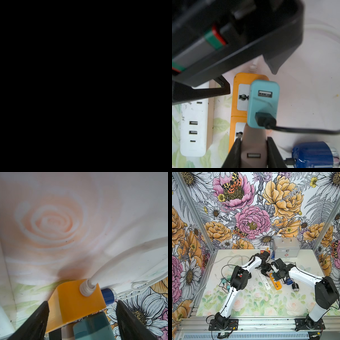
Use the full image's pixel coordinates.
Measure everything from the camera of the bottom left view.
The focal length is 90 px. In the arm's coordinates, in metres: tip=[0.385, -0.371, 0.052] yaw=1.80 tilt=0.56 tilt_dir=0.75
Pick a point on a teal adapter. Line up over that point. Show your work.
Teal adapter: pixel (91, 327)
Where the gripper would land: (81, 298)
Error right in the image ≈ 0.003 m
Error up in the image ≈ -0.017 m
Image right, in the arm's axes = (cos(yaw), sin(yaw)) = (cos(1.80), sin(1.80)) = (-0.227, 0.974)
Image up, in the arm's axes = (-sin(yaw), cos(yaw)) = (-0.974, -0.227)
Move = error right * image right + error up * image up = 0.003 * (-0.227, 0.974) + (-0.017) * (-0.974, -0.227) = (0.016, 0.007) m
New position = tip + move = (0.385, -0.371) + (0.016, 0.007) = (0.401, -0.364) m
Length of the move = sqrt(0.016^2 + 0.007^2) = 0.017 m
Lined up already (within 0.02 m)? 0.017 < 0.02, so yes
